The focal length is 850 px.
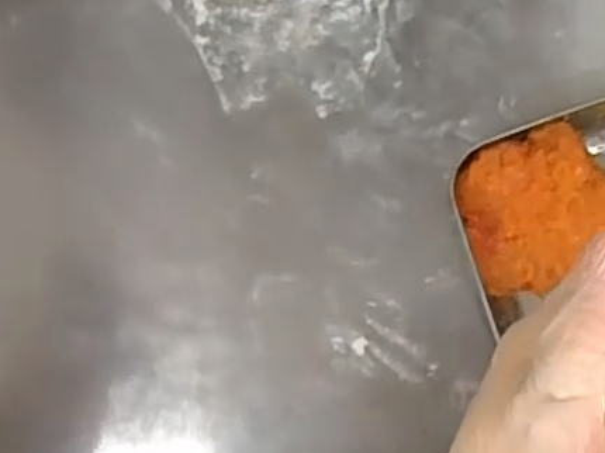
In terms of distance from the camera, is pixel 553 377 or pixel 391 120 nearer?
pixel 553 377

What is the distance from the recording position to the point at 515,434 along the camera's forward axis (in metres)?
0.233

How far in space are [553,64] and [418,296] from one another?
0.599 ft

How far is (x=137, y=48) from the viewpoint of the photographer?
0.619 metres

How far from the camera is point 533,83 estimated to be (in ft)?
1.886

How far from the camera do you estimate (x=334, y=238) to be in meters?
0.588

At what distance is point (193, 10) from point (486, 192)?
241 mm

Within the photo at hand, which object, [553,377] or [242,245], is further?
[242,245]

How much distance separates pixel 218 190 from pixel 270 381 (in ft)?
0.442

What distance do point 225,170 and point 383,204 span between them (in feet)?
0.361

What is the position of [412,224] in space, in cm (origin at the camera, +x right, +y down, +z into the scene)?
(7.4, -0.1, 56.7)

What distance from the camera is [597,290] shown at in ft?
0.735

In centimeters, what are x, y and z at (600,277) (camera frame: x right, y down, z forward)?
(8.1, 1.4, 22.4)

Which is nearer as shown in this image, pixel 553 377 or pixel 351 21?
pixel 553 377

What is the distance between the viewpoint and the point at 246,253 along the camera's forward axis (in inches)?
23.39

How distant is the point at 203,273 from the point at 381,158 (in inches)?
5.72

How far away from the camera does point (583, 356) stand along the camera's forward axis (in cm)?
22.7

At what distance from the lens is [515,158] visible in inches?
20.83

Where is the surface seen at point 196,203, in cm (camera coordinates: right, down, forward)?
(-7.0, -1.4, 60.0)

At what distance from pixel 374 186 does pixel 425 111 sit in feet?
0.203

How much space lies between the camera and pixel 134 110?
2.010 feet
